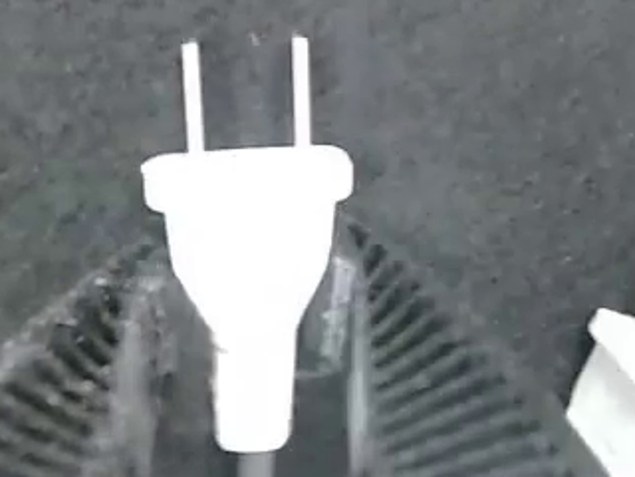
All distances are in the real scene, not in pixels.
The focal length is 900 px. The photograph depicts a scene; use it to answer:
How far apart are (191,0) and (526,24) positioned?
0.145 feet

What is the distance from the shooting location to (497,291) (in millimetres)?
129

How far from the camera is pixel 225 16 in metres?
0.11

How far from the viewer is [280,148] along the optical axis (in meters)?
0.11

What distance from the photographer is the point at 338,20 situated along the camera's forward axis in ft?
0.36

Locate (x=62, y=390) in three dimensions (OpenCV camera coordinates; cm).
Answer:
(-2.6, 1.6, 9.5)

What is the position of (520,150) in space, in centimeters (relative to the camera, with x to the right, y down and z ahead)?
(2.8, -1.2, 12.2)

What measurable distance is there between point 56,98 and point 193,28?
0.71 inches

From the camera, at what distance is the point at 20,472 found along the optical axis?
0.282 ft

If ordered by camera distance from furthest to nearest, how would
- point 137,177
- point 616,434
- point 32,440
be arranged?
point 616,434 > point 137,177 > point 32,440

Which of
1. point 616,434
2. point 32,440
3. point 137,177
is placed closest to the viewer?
point 32,440

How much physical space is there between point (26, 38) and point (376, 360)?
53 millimetres

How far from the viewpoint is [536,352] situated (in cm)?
13.4

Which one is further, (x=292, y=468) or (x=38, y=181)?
(x=292, y=468)

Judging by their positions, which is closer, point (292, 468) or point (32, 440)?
point (32, 440)

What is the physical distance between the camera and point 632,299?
0.443ft

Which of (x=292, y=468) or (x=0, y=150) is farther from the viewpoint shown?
(x=292, y=468)

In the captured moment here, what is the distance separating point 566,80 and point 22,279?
7.5cm

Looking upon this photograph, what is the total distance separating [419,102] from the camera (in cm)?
11.6

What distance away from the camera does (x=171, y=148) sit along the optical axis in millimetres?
109

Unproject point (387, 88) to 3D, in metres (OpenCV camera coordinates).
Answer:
(0.009, -0.019, 0.114)

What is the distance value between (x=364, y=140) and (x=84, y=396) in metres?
0.05
